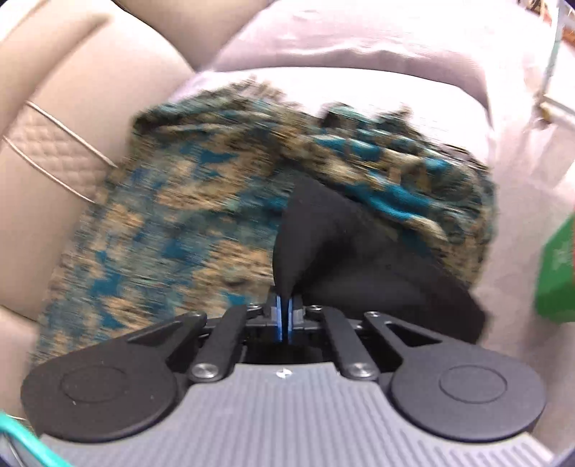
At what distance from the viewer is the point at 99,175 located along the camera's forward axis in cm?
38.9

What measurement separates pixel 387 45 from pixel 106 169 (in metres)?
0.510

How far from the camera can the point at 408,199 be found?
190 mm

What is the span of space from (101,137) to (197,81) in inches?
8.93

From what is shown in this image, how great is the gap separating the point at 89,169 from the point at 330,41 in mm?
468

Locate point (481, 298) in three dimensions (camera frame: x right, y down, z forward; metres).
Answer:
(0.451, 0.159, 0.476)

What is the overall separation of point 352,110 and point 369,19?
30.1 centimetres

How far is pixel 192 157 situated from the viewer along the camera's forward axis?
0.994 ft

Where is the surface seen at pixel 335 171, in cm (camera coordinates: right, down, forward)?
(4.1, -4.5, 20.6)

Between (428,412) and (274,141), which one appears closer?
(428,412)

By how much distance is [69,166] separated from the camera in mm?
341

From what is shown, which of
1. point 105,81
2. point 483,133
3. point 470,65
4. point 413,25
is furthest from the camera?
point 105,81

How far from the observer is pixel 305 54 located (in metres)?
0.378

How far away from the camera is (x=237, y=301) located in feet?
0.671

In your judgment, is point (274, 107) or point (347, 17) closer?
point (274, 107)

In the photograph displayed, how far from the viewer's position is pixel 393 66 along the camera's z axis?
11.90 inches

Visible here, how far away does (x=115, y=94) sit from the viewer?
0.376 meters
